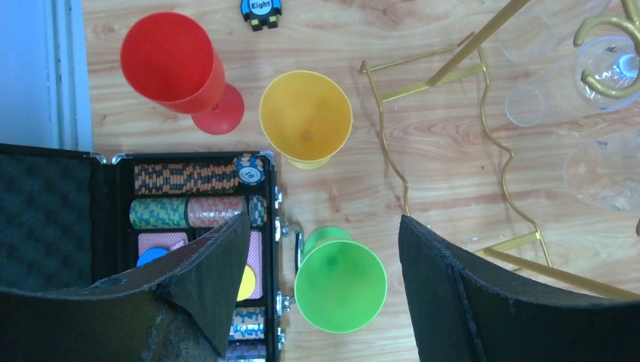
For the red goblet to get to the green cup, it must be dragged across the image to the right.
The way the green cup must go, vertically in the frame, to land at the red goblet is up.
